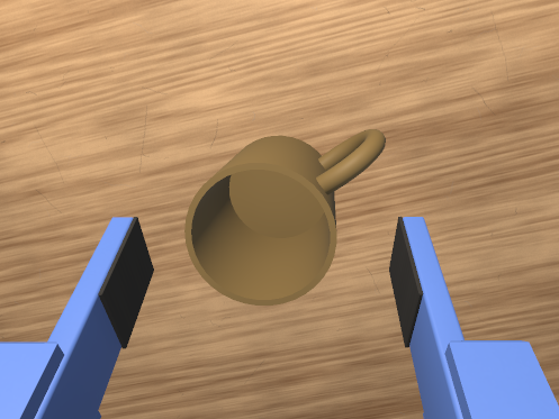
As far as I can tell, the mug at (273, 217) is 27.3 centimeters from the camera.
As far as I can tell, point (198, 278) is 29.7 centimeters from the camera.
As far as I can tell, point (282, 106) is 25.5 centimeters from the camera.
As far as I can tell, point (270, 320) is 30.1 centimeters from the camera.
